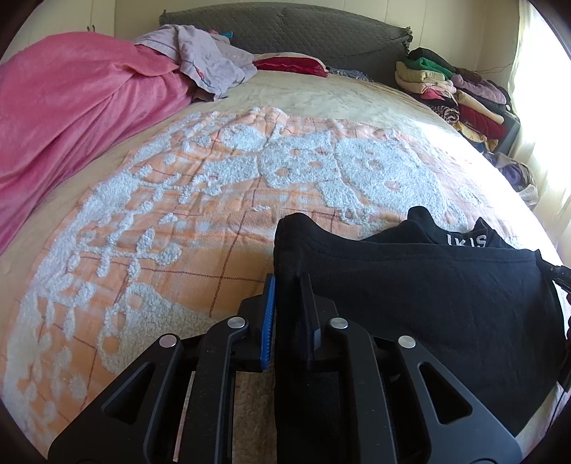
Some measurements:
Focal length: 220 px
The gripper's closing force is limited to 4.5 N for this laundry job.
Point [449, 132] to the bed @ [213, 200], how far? 88.7 cm
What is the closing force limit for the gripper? 4.5 N
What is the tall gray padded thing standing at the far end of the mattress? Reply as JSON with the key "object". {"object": "headboard"}
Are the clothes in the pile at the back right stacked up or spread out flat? Stacked up
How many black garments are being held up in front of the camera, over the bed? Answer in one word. One
